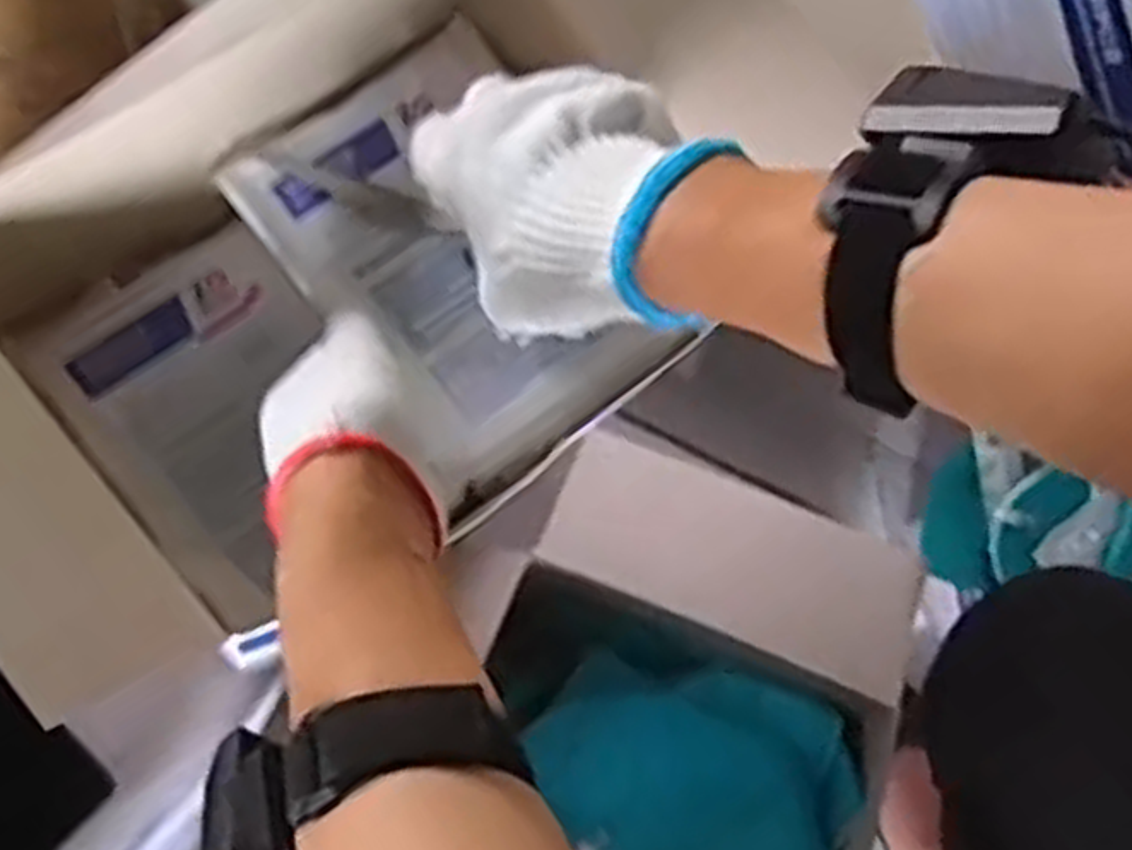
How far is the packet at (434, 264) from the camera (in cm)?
56.3
